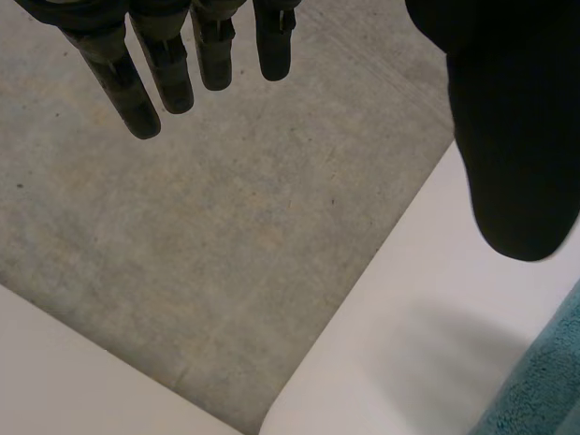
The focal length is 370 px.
Point (312, 195) appears at a camera distance of 54.4 centimeters.
Point (217, 397) has a depth from the camera of 53.7 centimeters.
The distance from the camera to point (260, 243) is 53.6 centimeters.
As the crow flies, point (260, 243) to point (549, 280) is 35.7 centimeters.
The estimated depth of point (549, 280) from the camera is 26.2 centimeters.
The estimated depth of point (47, 33) from the camera is 49.0 centimeters.
